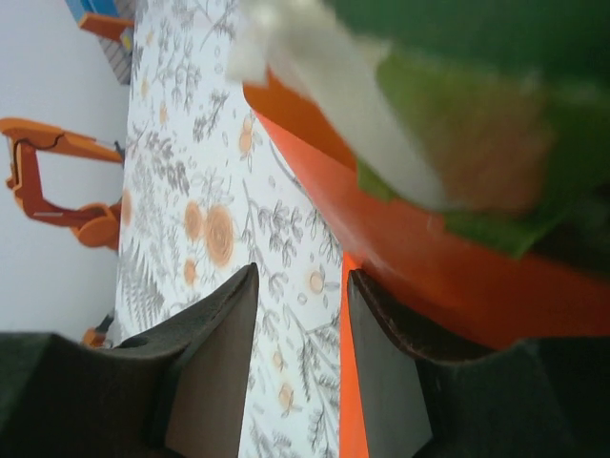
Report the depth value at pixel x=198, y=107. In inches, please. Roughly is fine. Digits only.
10
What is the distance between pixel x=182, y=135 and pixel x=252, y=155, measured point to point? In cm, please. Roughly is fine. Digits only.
10
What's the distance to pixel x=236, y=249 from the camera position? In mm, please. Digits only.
226
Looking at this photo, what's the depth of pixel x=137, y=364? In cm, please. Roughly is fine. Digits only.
5
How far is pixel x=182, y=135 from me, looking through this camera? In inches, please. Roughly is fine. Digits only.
11
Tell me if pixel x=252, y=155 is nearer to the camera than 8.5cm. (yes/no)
no
